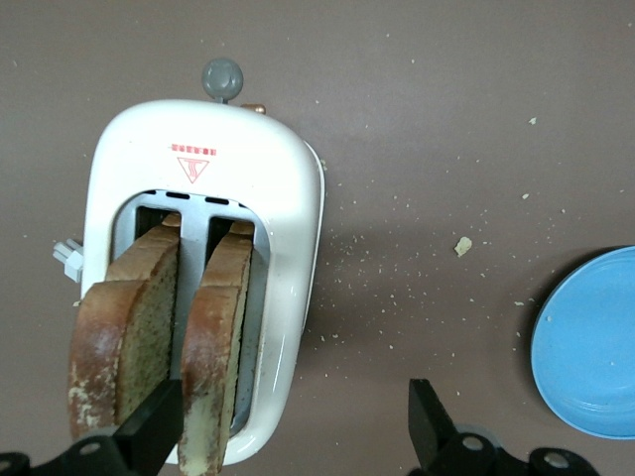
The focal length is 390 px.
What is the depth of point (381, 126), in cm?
35.5
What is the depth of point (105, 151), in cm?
20.3
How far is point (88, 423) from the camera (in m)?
0.16
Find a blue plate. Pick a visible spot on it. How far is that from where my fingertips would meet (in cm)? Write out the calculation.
Where the fingertips would meet: pixel (296, 387), depth ≈ 16.4 cm
Blue plate: pixel (582, 342), depth ≈ 38.3 cm
Ahead = object depth - fingertip depth = 38.3 - 16.4 = 21.9 cm
Right of the fingertips ≈ 27.4 cm
Down from the fingertips ≈ 3.8 cm
Straight-line distance = sqrt(ahead^2 + right^2 + down^2) = sqrt(21.9^2 + 27.4^2 + 3.8^2) = 35.3 cm
